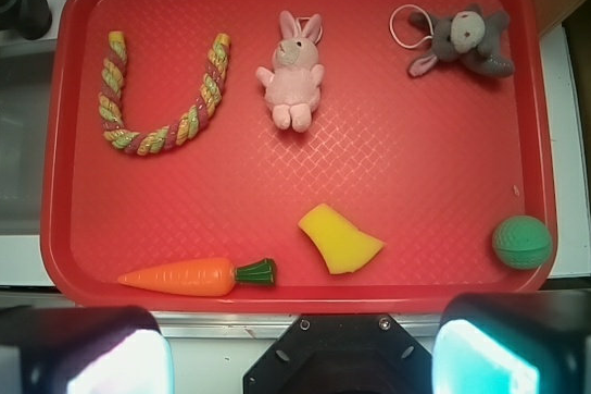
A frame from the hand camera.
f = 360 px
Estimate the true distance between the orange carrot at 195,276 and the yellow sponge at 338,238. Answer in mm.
107 mm
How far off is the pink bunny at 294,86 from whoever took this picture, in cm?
26 cm
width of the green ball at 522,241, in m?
0.04 m
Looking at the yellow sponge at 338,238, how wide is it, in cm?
3 cm
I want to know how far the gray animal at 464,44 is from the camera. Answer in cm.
26 cm
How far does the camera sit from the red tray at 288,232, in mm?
278 mm
